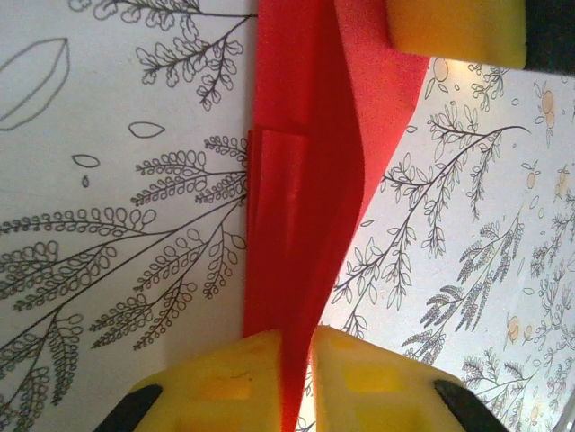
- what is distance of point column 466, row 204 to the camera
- Around 144 mm.
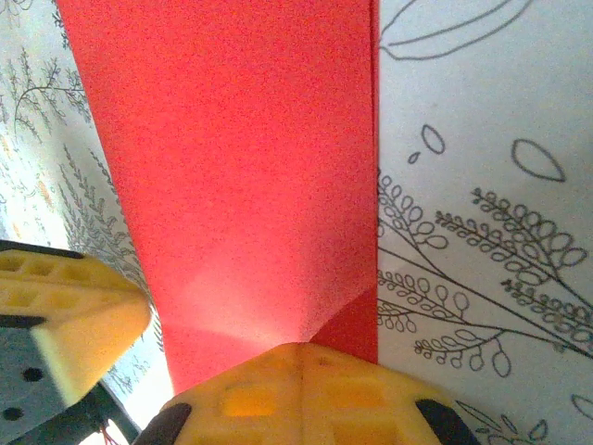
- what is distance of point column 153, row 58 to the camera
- Around 89 mm.
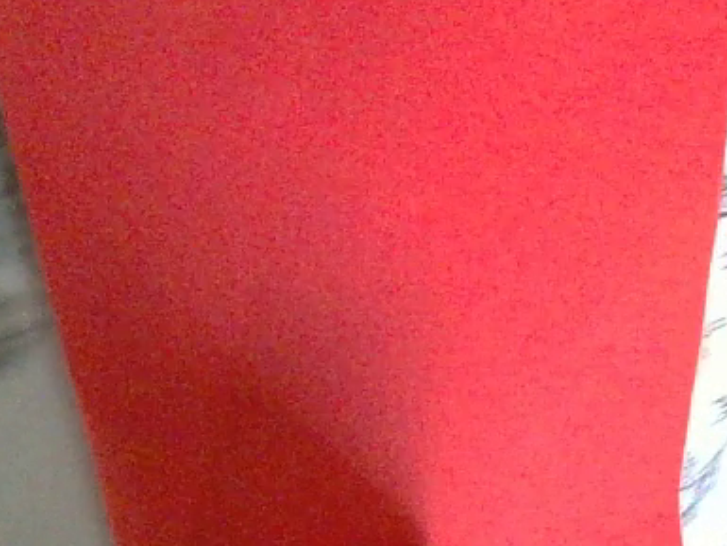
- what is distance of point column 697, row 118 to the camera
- Around 100 mm.
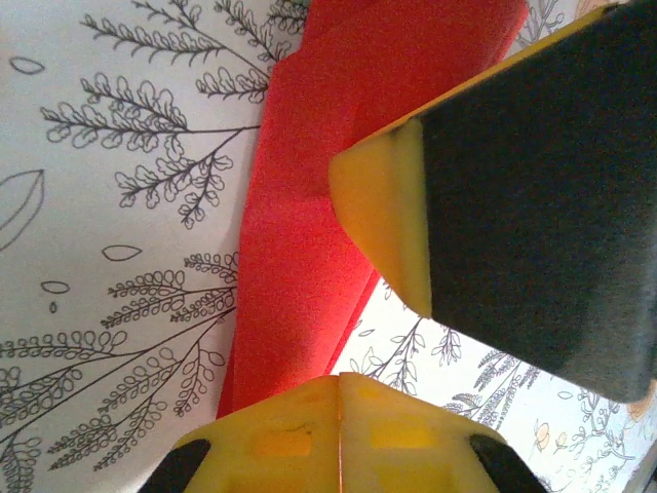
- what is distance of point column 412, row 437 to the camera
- Around 70 mm.
